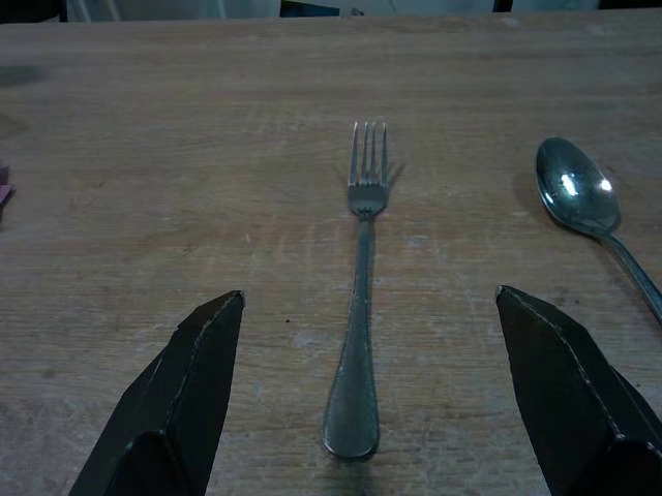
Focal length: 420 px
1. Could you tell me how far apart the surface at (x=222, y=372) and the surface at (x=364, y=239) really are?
About 14.7 cm
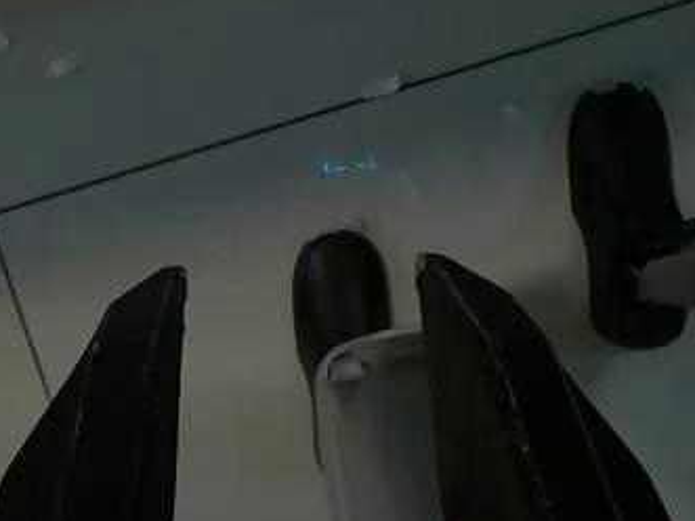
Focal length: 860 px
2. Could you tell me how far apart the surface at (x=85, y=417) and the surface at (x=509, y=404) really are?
About 4.0 cm
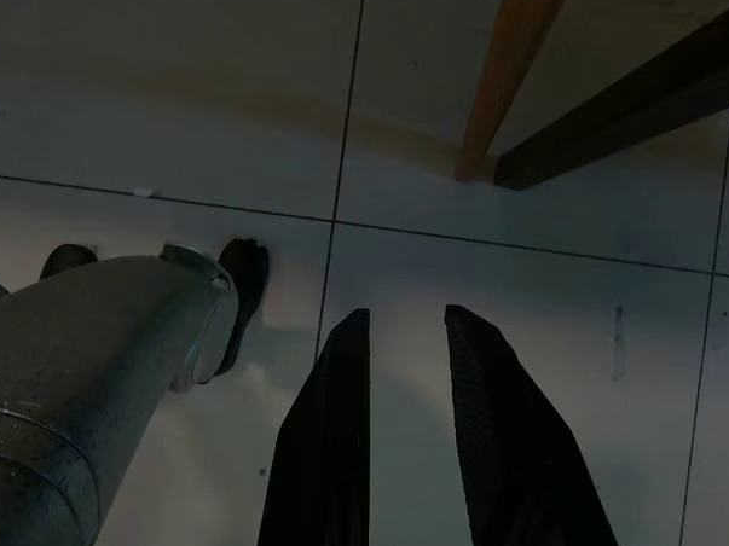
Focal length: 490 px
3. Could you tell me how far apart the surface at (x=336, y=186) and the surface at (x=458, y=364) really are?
About 60.1 cm
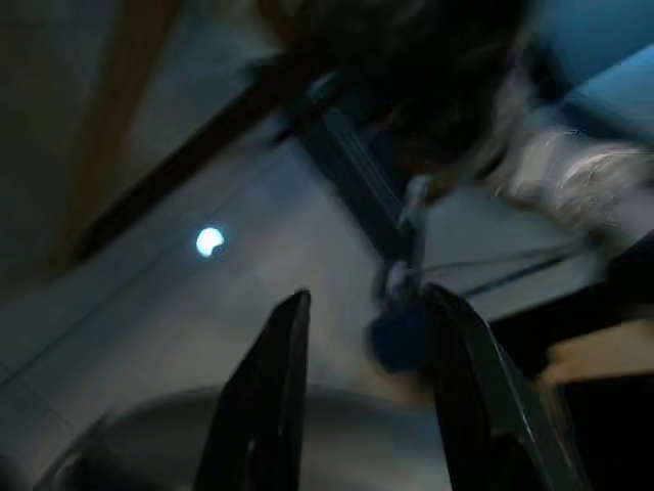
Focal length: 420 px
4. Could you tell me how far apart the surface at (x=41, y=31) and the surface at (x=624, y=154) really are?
About 116.1 cm
